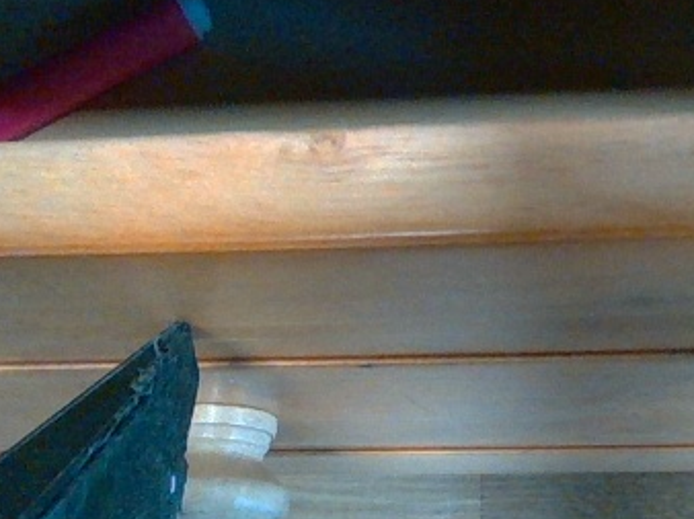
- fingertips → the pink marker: 164 mm
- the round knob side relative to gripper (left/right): left
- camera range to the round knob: 114 mm
